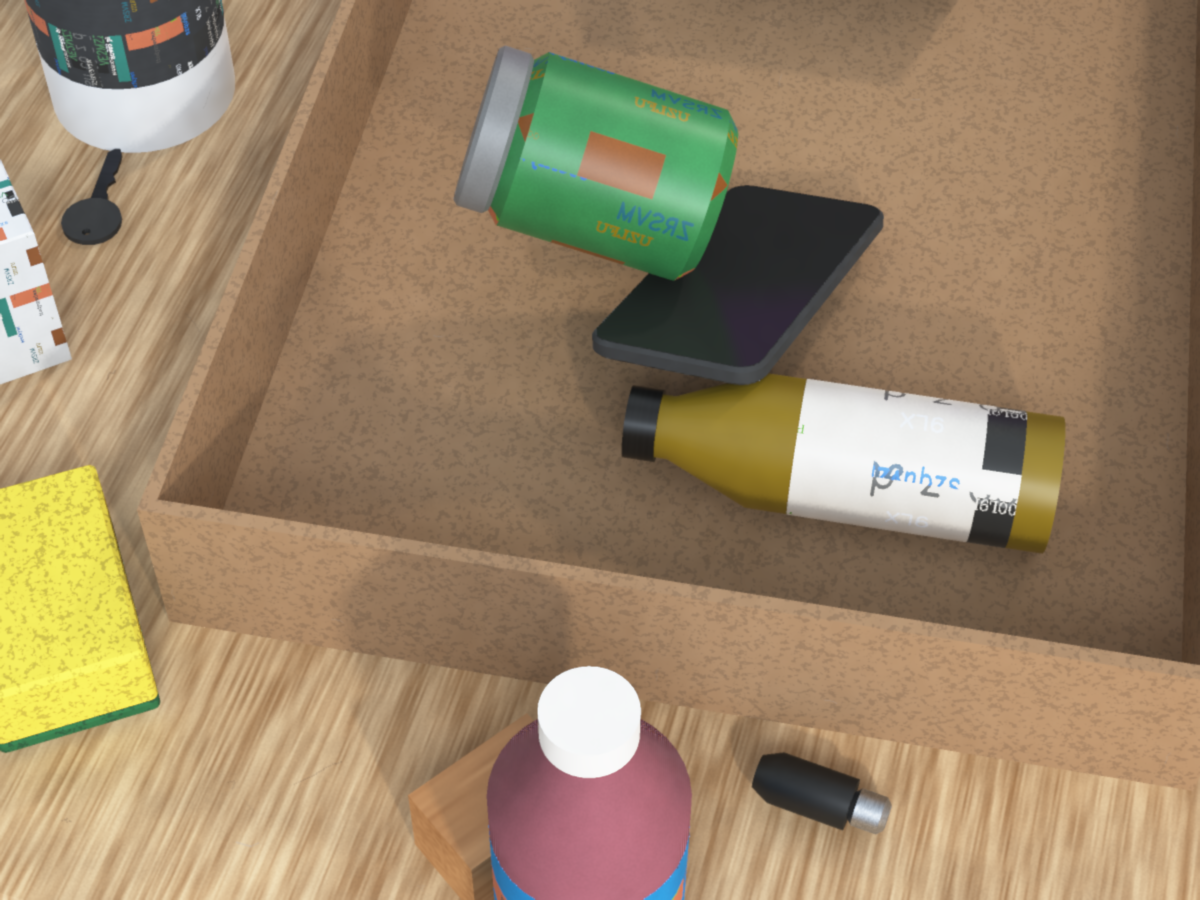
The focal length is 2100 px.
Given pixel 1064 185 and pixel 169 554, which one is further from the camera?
pixel 1064 185

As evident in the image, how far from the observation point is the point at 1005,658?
2.434ft

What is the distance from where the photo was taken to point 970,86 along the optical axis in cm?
101.9

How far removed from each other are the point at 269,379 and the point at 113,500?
0.279ft

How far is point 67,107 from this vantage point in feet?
3.230

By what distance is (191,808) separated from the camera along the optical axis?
78.1 cm

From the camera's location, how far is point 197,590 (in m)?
0.809

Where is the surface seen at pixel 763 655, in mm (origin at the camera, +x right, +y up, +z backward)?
(60, -75, -770)

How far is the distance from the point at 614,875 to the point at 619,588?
0.471 feet

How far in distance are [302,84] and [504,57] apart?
0.206 meters

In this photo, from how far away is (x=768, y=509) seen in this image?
2.761ft

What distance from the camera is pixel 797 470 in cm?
82.2

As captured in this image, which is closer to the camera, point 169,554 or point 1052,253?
point 169,554

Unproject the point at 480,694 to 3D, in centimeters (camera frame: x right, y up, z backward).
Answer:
(-4.6, -9.5, -81.2)

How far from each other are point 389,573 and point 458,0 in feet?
1.286

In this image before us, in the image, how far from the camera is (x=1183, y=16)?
1051 mm

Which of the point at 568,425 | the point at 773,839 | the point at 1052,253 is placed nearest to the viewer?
the point at 773,839
